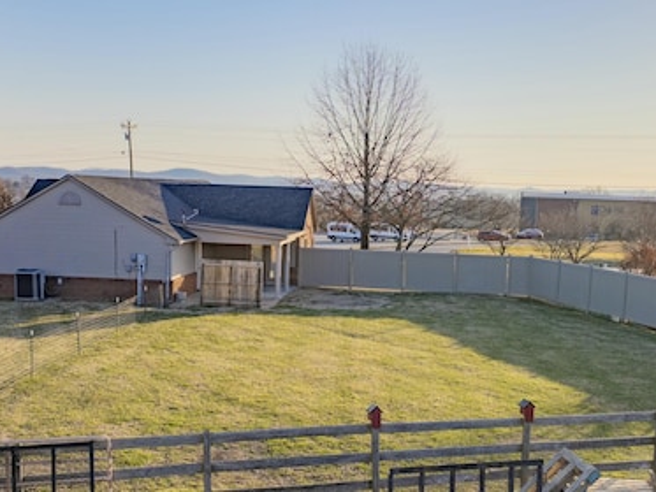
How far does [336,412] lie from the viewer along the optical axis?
10.8m

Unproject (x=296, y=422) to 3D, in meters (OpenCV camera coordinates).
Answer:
(-0.52, 2.84, 10.18)

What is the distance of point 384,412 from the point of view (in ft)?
35.7

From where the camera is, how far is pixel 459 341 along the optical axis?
17.1 m

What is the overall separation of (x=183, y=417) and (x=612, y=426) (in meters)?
7.00

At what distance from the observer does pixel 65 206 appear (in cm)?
2122

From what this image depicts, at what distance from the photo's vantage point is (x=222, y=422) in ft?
33.0

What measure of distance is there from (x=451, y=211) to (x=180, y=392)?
74.6ft

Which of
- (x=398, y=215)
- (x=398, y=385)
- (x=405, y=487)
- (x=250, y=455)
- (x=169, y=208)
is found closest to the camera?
(x=405, y=487)

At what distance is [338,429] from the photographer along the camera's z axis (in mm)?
7070

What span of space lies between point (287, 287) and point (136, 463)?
59.5ft

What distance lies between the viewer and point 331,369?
13.6 meters

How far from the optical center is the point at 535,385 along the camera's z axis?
12881mm

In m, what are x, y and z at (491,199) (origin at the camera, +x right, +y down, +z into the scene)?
(10.70, -3.07, 42.27)

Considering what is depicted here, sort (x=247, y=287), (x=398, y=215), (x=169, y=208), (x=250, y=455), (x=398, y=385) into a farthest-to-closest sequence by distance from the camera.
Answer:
(x=398, y=215)
(x=169, y=208)
(x=247, y=287)
(x=398, y=385)
(x=250, y=455)

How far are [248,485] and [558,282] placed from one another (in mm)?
18426

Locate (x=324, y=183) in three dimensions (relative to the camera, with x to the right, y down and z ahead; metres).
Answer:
(-0.20, -3.15, 32.02)

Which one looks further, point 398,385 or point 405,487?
point 398,385

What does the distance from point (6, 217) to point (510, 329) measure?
17.0 meters

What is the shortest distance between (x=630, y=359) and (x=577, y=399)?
4.46m

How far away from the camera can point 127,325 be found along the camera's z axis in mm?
17327

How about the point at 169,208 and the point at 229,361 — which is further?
the point at 169,208

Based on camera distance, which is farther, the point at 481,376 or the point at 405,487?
the point at 481,376
